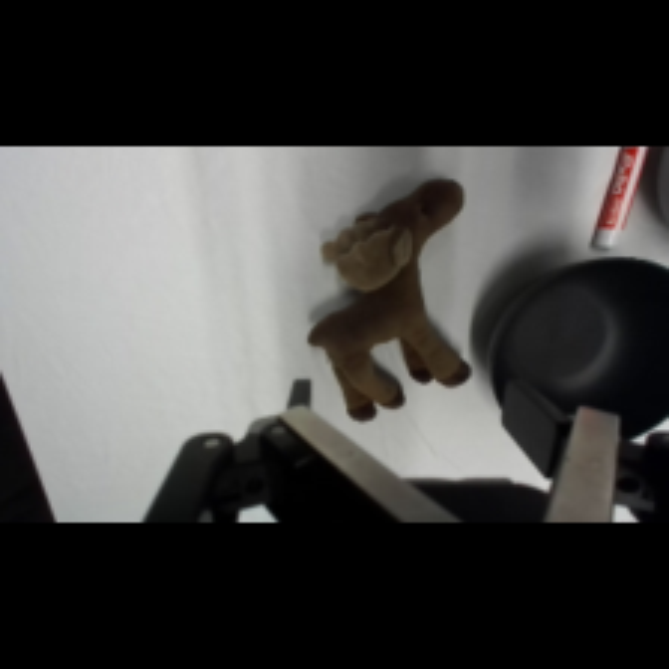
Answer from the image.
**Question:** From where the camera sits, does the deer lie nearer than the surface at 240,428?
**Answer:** yes

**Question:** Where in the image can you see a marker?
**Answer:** 616,195

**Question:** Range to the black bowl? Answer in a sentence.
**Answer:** The depth of the black bowl is 36.3cm.

